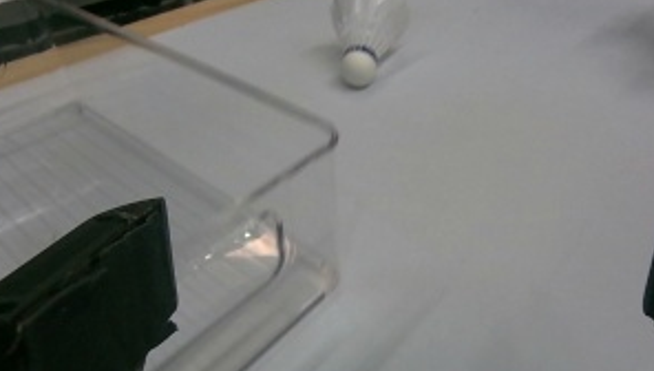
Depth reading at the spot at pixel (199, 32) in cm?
approximately 44.5cm
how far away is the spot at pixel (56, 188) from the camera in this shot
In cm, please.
approximately 27.8cm
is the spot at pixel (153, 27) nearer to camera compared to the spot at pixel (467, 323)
no
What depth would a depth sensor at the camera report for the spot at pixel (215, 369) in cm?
approximately 17.2cm
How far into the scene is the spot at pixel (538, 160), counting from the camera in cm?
approximately 28.2cm
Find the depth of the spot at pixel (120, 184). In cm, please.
approximately 27.8cm
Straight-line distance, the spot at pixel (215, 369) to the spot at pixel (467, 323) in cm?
approximately 10.3cm
